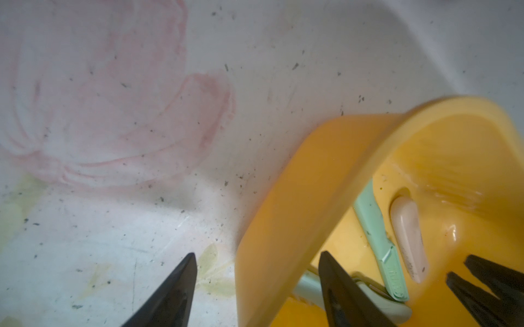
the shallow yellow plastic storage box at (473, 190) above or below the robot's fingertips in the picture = Above.
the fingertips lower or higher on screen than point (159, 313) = Higher.
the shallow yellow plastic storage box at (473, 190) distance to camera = 146 millimeters.
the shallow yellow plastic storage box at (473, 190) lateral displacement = Right 171 millimeters.
